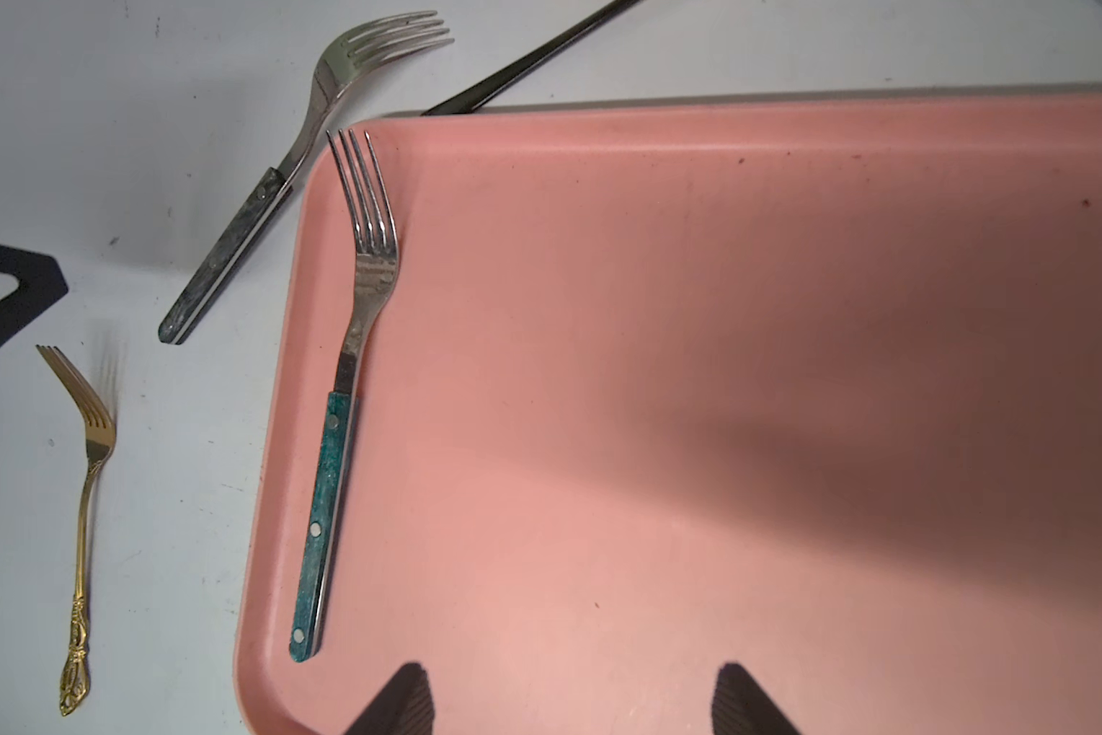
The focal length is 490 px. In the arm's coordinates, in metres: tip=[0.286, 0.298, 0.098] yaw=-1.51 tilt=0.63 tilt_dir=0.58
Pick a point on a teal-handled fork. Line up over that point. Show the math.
Teal-handled fork: at (368, 205)
Where the gripper would land: (653, 582)
Error right in the image ~ -0.128 m
Error up in the image ~ 0.148 m
Image right, in the arm's axes = (cos(yaw), sin(yaw)) = (cos(-1.51), sin(-1.51)) = (0.061, -0.998)
Image up, in the arm's axes = (-sin(yaw), cos(yaw)) = (0.998, 0.061)
Move = error right * image right + error up * image up = -0.128 * (0.061, -0.998) + 0.148 * (0.998, 0.061) = (0.140, 0.137) m
Goal = tip + move = (0.286, 0.298) + (0.140, 0.137) = (0.426, 0.435) m
Distance to move = sqrt(0.140**2 + 0.137**2) = 0.196 m
Lined up before the move (within 0.02 m)? 0.196 >= 0.02, so no
